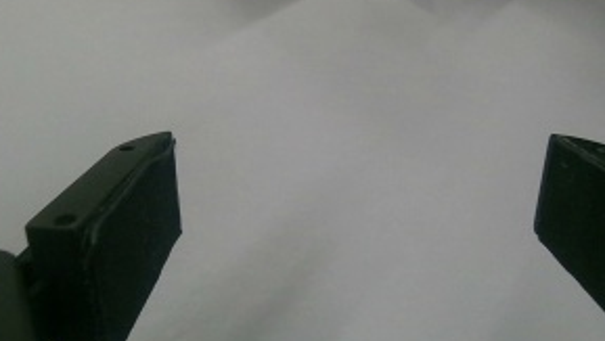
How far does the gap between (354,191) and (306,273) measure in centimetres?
4.5

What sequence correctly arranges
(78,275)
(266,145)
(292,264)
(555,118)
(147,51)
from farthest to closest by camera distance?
(555,118) > (147,51) > (266,145) > (292,264) > (78,275)

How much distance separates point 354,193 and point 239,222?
52 millimetres

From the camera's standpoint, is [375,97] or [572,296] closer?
[572,296]

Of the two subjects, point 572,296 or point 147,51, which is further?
point 147,51

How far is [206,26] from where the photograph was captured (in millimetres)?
247

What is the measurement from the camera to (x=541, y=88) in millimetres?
269

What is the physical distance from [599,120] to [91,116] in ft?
0.902

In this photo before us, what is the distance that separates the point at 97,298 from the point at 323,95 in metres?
0.178

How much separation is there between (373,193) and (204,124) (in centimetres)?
8.2

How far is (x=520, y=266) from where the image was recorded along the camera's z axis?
0.192 m

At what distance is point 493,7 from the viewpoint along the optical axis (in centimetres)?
31.6

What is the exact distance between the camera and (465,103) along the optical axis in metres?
0.249

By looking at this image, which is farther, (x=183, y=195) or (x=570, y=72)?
(x=570, y=72)

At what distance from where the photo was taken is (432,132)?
230 mm

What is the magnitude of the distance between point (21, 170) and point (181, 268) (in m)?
0.075

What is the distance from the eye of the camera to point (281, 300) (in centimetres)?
16.6

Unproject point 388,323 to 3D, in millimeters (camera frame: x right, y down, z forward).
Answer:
(31, 56, 167)

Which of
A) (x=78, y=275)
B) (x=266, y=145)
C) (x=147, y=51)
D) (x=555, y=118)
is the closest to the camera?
(x=78, y=275)

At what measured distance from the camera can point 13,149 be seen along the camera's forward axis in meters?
0.182

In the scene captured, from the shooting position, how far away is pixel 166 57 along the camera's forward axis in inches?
8.97

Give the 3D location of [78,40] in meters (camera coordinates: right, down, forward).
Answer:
(-0.111, -0.064, 0.223)

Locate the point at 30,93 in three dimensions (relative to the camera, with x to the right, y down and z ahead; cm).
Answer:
(-11.9, -3.4, 20.0)
